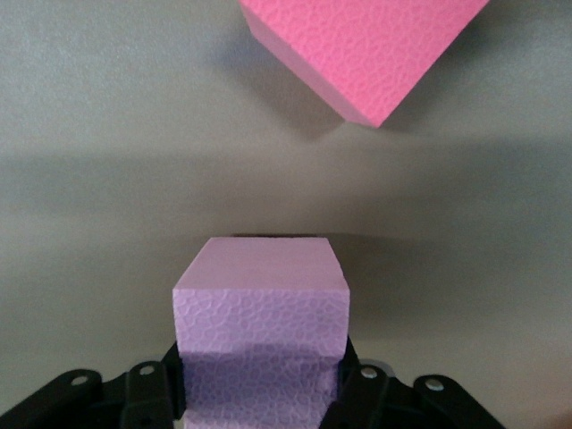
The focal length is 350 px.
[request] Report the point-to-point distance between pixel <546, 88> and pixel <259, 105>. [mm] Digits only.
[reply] 139
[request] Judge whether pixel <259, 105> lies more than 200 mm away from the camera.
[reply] No.
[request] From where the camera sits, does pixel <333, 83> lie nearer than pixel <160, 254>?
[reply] Yes.
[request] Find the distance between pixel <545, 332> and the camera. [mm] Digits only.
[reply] 210
